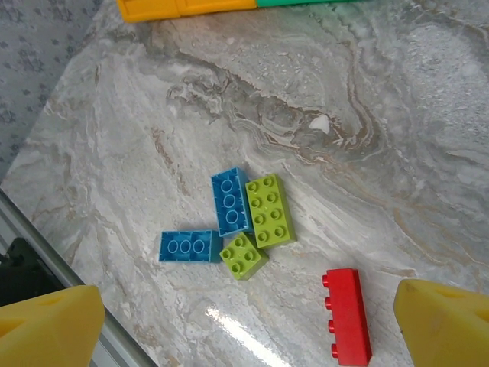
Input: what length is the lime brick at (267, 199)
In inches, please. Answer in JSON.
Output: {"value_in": 2.5}
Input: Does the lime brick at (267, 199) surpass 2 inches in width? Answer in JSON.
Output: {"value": false}
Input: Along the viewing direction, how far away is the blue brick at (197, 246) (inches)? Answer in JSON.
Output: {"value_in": 11.7}
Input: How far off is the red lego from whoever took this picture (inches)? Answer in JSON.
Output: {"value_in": 7.9}
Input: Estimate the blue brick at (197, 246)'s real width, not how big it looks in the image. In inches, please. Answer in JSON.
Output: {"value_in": 1.2}
